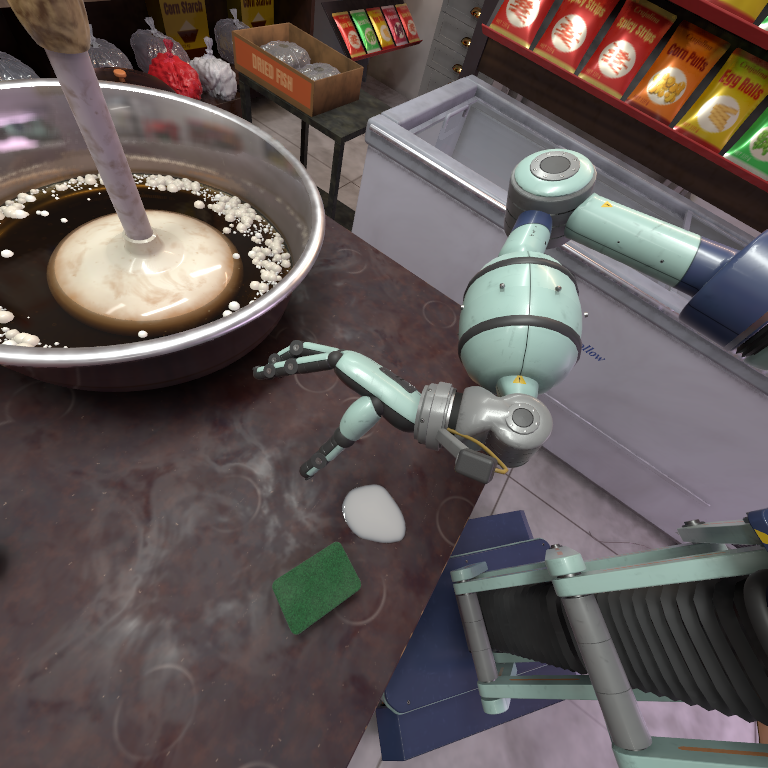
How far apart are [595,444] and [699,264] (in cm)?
120.6

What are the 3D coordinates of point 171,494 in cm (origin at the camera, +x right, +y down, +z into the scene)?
(-28.6, 14.8, 47.5)

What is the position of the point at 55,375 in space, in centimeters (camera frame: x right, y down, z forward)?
(-40.7, -1.1, 43.8)

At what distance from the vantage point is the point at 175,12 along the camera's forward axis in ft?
5.745

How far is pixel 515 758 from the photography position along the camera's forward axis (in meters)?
1.036

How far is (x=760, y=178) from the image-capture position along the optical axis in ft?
3.533

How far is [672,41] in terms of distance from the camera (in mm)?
1064

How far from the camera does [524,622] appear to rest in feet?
2.507

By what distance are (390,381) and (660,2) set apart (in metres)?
1.602

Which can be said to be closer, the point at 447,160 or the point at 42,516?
the point at 42,516

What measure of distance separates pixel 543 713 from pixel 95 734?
1.287 m

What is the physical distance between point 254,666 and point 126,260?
60.6cm

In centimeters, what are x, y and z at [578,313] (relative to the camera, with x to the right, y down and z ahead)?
(18.3, -6.6, 33.1)

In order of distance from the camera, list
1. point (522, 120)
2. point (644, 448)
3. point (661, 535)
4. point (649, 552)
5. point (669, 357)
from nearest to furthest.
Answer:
point (649, 552) < point (669, 357) < point (644, 448) < point (522, 120) < point (661, 535)

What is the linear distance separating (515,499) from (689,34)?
1605 millimetres

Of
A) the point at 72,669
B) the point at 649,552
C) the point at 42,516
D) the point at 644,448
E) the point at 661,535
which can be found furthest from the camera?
the point at 661,535

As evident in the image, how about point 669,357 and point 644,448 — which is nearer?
point 669,357

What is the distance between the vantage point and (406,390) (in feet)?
1.084

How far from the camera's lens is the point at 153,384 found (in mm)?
500

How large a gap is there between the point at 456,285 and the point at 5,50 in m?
2.092

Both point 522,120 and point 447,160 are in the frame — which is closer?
point 447,160

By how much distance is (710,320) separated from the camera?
0.343 meters

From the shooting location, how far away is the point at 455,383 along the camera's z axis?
683 millimetres
